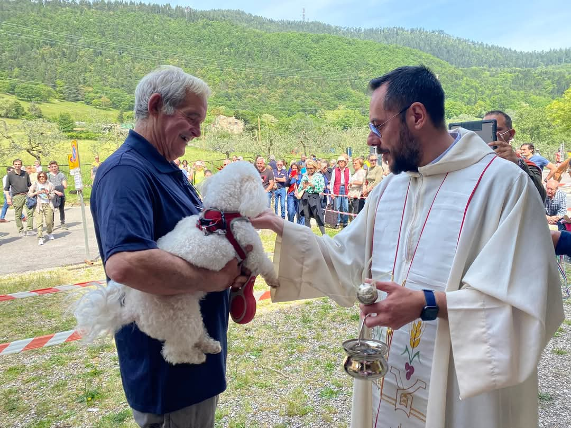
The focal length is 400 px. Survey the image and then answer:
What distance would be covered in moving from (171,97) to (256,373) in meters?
3.35

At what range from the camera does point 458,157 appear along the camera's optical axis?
1.97 m

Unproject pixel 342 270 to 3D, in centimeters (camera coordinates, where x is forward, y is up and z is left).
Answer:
(229, -33, -33)

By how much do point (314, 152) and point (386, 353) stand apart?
5197 cm

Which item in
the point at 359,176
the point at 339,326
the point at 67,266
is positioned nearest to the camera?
the point at 339,326

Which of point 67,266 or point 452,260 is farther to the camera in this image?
point 67,266

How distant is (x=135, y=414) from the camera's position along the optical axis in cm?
176

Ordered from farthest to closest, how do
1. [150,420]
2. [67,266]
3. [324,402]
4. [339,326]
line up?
[67,266] → [339,326] → [324,402] → [150,420]

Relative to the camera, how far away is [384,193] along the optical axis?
7.63 ft

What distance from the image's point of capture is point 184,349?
66.6 inches

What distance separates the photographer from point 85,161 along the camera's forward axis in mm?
38781

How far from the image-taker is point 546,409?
11.6ft

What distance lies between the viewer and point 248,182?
1928mm

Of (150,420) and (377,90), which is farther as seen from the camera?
(377,90)

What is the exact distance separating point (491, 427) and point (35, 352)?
205 inches

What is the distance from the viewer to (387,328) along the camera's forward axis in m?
2.05

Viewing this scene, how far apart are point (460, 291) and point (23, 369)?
4875 millimetres

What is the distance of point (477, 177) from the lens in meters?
1.90

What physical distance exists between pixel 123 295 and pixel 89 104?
82872mm

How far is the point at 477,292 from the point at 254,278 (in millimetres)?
1076

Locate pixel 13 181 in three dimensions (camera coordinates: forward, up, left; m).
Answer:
(12.84, 1.05, 8.78)

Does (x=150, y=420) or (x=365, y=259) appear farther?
(x=365, y=259)

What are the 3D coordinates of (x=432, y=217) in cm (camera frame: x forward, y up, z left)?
(196, -2, -73)
